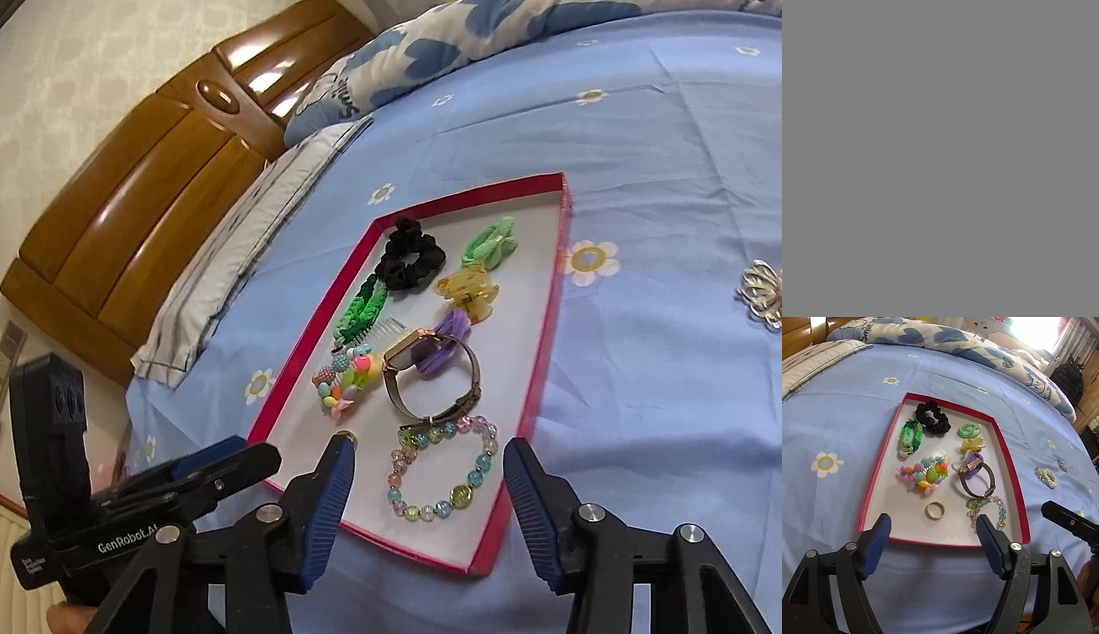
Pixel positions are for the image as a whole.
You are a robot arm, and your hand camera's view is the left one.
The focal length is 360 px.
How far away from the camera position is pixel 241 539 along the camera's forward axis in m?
0.065

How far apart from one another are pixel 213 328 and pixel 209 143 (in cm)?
73.3

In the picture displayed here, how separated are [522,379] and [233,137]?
1.183 m

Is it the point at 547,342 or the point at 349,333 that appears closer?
the point at 547,342

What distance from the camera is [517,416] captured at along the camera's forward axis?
17.8 centimetres

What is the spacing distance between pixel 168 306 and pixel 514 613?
2.776 feet

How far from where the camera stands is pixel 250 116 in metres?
1.029

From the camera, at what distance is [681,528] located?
54mm

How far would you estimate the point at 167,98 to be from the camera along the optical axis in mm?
837

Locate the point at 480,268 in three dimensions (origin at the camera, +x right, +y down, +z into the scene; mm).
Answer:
(61, -33, 239)

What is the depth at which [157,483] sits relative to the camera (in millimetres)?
177

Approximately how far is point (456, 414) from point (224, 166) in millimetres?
1103

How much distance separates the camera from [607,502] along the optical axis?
122mm

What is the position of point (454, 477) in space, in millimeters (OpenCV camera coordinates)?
(33, 85, 175)

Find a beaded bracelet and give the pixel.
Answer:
(446, 473)

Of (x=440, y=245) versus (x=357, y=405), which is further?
(x=440, y=245)

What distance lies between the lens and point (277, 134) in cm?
109.4
